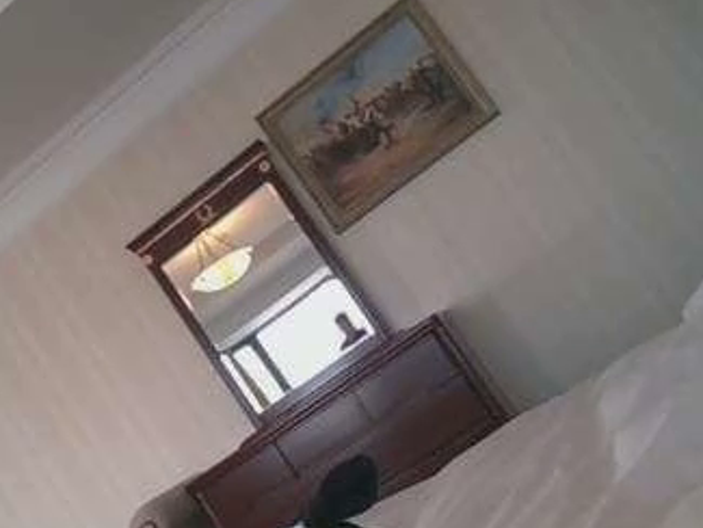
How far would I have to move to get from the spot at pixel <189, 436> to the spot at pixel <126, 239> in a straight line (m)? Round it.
about 0.91 m
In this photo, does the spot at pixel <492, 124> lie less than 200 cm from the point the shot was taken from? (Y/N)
N
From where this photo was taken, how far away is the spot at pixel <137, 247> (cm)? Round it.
about 360 cm
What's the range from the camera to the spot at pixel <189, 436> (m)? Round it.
about 3.62 m
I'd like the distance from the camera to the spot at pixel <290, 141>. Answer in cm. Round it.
about 359 cm
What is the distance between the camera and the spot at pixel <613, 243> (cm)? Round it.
about 337 cm
